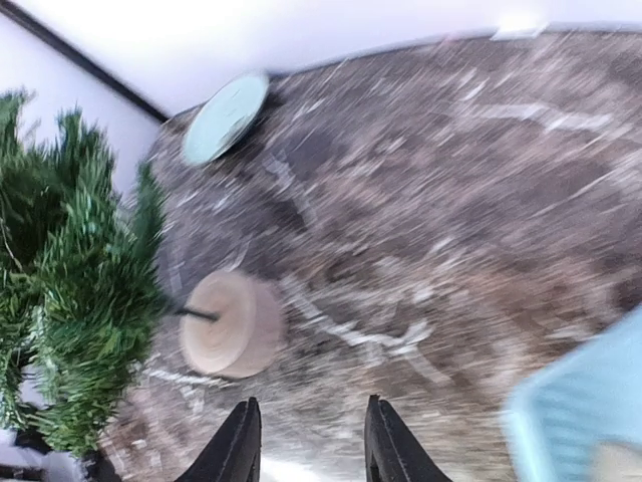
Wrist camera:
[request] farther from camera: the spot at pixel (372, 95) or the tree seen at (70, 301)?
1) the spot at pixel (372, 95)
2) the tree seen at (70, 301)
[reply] 1
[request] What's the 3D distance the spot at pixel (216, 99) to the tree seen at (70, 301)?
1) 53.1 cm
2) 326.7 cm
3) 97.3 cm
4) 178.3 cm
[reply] 1
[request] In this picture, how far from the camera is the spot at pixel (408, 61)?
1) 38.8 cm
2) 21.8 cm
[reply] 1
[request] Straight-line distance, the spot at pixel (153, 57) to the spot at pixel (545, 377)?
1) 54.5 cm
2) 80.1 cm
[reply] 2
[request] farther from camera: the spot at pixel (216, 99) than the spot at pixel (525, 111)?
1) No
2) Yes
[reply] 2
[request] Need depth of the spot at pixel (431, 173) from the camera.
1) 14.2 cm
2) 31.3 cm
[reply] 2
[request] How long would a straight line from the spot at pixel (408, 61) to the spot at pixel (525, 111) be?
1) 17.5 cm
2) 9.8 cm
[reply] 1
